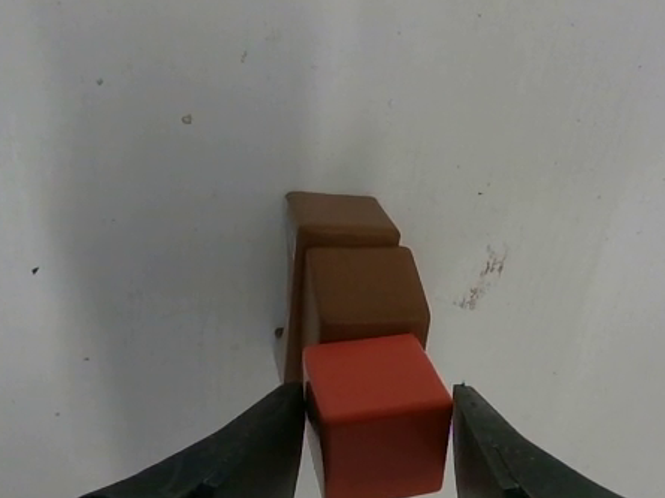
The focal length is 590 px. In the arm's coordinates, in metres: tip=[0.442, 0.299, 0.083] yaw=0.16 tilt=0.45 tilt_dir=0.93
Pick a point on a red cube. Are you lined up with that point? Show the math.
Red cube: at (380, 401)
Going straight down, the gripper lands at: (375, 397)
Gap right in the image ≈ -0.005 m
Gap up in the image ≈ 0.014 m
Image right, in the arm's axes = (cos(yaw), sin(yaw)) = (cos(0.16), sin(0.16)) = (0.987, 0.159)
Image up, in the arm's axes = (-sin(yaw), cos(yaw)) = (-0.159, 0.987)
Move = gap right · image right + gap up · image up = -0.005 · (0.987, 0.159) + 0.014 · (-0.159, 0.987) = (-0.007, 0.013) m
Goal = tip + move = (0.442, 0.299) + (-0.007, 0.013) = (0.435, 0.312) m
Distance to move = √((-0.007)² + 0.013²) = 0.015 m
Lined up (within 0.02 m)? 0.015 < 0.02, so yes
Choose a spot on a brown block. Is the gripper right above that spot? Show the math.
Brown block: at (363, 292)
Going straight down, the gripper lands at: (375, 397)
Gap right in the image ≈ 0.002 m
Gap up in the image ≈ 0.021 m
Image right, in the arm's axes = (cos(yaw), sin(yaw)) = (cos(0.16), sin(0.16)) = (0.987, 0.159)
Image up, in the arm's axes = (-sin(yaw), cos(yaw)) = (-0.159, 0.987)
Move = gap right · image right + gap up · image up = 0.002 · (0.987, 0.159) + 0.021 · (-0.159, 0.987) = (-0.001, 0.021) m
Goal = tip + move = (0.442, 0.299) + (-0.001, 0.021) = (0.441, 0.320) m
Distance to move = √((-0.001)² + 0.021²) = 0.021 m
Lined up (within 0.02 m)? 0.021 ≥ 0.02, so no
